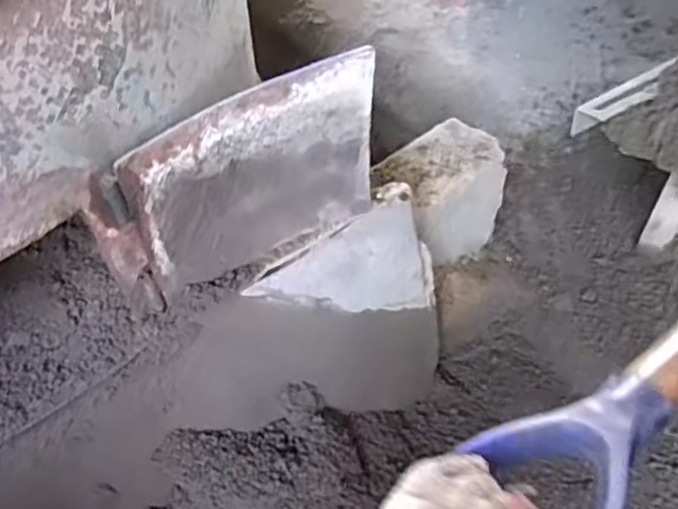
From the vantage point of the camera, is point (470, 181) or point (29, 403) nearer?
point (29, 403)

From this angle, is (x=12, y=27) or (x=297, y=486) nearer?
(x=12, y=27)

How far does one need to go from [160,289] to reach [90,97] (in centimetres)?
32.8

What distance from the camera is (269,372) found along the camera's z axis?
1.173 metres

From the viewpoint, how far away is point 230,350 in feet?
3.627

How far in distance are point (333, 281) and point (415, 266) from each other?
0.192 m

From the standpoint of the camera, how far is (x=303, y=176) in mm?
1025

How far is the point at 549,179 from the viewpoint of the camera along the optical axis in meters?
1.740

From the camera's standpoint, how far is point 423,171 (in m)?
1.410

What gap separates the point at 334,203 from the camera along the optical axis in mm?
1096

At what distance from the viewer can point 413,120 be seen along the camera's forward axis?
1.911 metres

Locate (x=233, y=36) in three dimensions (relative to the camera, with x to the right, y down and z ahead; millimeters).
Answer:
(-167, -342, 1034)

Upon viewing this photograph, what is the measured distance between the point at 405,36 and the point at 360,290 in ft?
3.716

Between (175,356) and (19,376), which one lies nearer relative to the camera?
(19,376)

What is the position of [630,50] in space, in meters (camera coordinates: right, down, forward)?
(0.809, -0.569, 1.943)

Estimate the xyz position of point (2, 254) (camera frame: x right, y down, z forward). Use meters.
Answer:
(-0.395, 0.000, 0.737)

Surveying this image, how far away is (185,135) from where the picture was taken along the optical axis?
33.12 inches

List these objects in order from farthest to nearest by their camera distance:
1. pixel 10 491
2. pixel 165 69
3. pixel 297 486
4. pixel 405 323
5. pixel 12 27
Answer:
pixel 405 323, pixel 297 486, pixel 10 491, pixel 165 69, pixel 12 27

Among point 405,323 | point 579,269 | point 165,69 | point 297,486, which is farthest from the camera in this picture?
point 579,269

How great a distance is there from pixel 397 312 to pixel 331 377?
18.4cm

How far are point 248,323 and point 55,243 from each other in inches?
13.30

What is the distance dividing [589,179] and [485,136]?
0.397 m

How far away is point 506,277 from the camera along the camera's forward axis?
5.056ft
